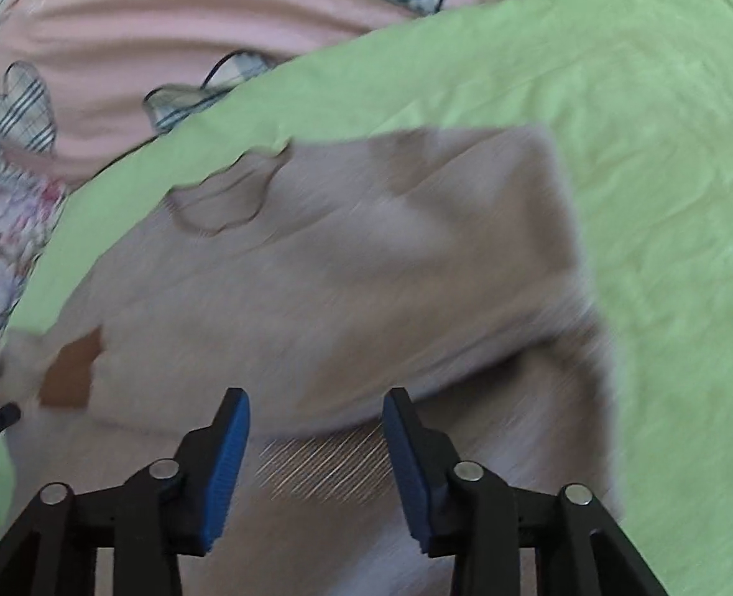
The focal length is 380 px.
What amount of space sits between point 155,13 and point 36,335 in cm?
42.3

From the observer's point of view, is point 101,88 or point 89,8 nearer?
point 89,8

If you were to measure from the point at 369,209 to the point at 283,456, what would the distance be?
15.6cm

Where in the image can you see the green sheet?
(692, 201)

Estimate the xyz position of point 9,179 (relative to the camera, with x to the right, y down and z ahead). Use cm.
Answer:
(-65.5, -23.0, 45.8)

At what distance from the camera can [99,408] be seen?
0.732 ft

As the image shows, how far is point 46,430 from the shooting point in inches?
9.16

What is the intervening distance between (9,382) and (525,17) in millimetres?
729

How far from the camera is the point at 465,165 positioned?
22.8cm

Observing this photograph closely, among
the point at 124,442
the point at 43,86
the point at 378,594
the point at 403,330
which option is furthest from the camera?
the point at 43,86

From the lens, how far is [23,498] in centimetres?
21.4

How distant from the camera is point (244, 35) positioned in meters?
0.350

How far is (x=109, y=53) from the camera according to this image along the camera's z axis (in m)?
0.333

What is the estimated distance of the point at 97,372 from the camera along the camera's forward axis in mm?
238

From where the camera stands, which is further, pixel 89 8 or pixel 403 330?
pixel 89 8

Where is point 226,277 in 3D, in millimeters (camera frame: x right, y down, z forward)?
(-97, -15, 256)

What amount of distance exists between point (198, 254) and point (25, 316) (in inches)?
15.87

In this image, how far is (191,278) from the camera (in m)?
0.268
